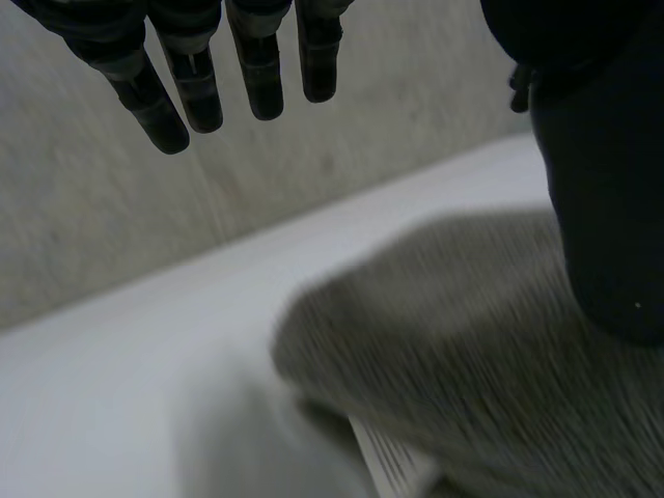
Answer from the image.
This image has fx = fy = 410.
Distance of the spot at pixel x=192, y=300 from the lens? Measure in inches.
~20.2 inches.

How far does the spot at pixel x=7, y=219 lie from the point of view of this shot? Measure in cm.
~51.7 centimeters.

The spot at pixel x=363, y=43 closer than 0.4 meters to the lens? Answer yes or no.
No.

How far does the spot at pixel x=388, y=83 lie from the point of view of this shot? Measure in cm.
~72.8 centimeters.

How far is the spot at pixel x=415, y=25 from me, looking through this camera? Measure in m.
~0.733 meters.

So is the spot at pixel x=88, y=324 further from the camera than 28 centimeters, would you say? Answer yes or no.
Yes.

